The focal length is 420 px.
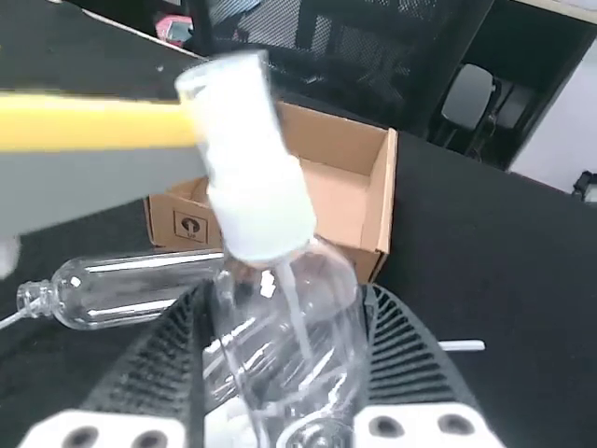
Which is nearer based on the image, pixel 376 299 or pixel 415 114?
pixel 376 299

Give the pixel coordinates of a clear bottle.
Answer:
[290,351]

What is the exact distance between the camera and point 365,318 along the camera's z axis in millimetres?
111

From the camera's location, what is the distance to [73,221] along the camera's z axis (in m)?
0.31

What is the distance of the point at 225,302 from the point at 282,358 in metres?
0.02

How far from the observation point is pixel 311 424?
104 millimetres

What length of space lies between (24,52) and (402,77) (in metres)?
0.50

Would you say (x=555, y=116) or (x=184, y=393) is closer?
(x=184, y=393)

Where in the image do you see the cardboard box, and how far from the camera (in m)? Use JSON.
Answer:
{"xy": [340, 178], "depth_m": 0.390}

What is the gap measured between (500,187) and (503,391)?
21.7 cm

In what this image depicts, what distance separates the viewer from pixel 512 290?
305mm

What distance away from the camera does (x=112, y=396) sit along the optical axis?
0.08 m

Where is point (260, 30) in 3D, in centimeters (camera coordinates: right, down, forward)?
(-5.6, -32.3, 72.7)

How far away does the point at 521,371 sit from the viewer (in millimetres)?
259

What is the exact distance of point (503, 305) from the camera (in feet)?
0.96

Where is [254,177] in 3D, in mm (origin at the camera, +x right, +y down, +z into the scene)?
(-9, -10, 100)

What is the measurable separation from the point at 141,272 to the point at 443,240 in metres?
0.23

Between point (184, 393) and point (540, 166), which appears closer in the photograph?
point (184, 393)

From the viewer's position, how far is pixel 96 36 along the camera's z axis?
525 millimetres
